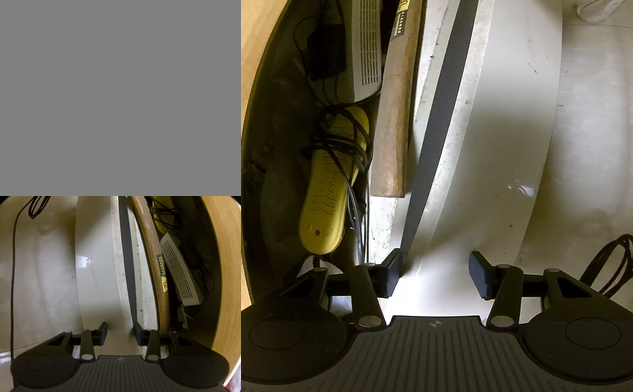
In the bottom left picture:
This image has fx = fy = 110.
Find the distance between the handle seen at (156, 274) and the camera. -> It's roughly 15.7 cm from the lens.
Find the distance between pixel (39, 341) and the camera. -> It's roughly 20.9 cm from the lens.
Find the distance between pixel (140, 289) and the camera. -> It's roughly 15.4 cm from the lens.
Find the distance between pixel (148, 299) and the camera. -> It's roughly 16.9 cm from the lens.
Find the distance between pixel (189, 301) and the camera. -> It's roughly 16.2 cm from the lens.
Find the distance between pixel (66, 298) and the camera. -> It's roughly 26.5 cm from the lens.
